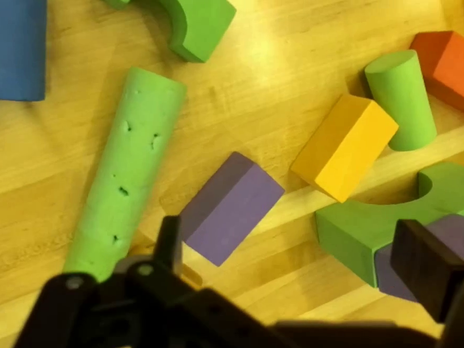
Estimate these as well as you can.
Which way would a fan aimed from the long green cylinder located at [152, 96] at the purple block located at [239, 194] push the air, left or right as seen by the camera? Right
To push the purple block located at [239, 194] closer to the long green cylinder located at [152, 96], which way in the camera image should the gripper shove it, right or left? Left
